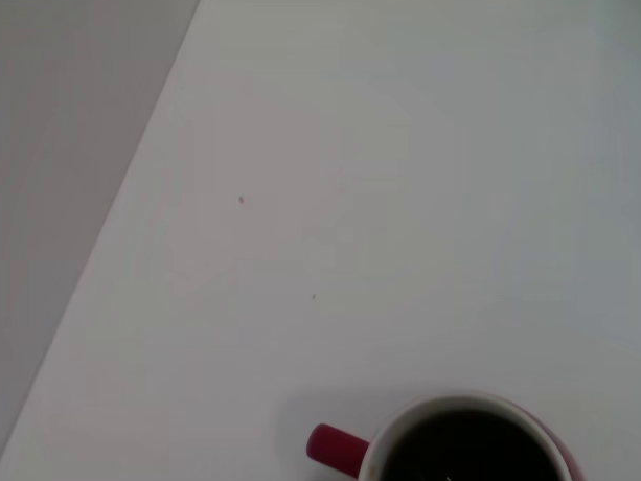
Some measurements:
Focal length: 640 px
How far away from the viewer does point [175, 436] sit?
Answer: It's 0.381 metres away.
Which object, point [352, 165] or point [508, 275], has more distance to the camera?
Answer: Point [352, 165], by depth.
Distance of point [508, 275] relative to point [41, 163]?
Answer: About 0.295 metres apart.
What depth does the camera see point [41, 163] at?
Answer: That's 0.407 metres.
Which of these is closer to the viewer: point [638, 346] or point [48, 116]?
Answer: Going with point [638, 346].
